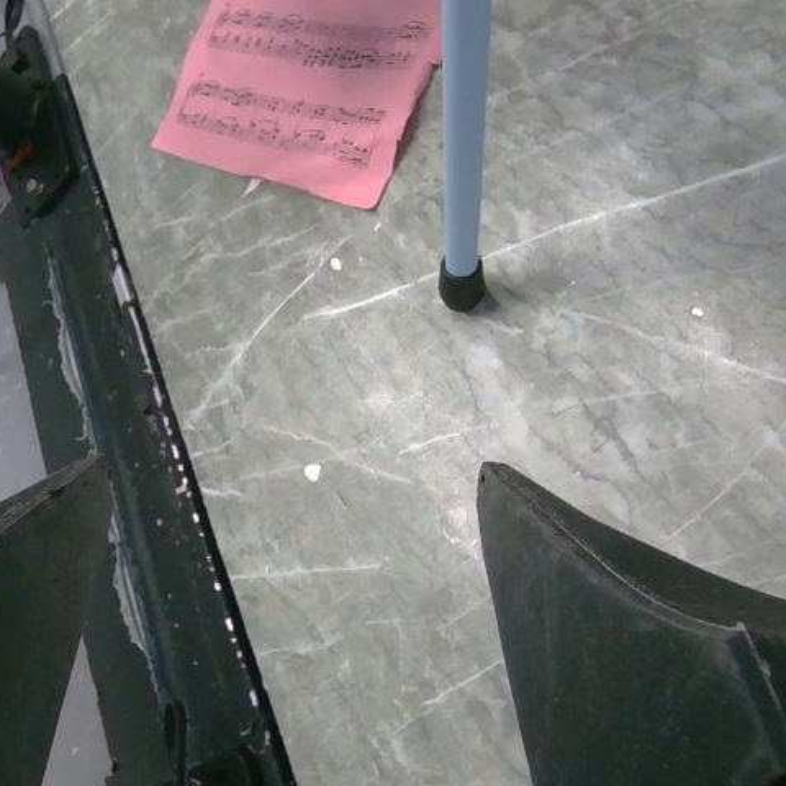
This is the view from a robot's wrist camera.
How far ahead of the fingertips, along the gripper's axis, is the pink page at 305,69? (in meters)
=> 0.320 m
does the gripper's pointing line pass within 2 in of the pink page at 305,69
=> No
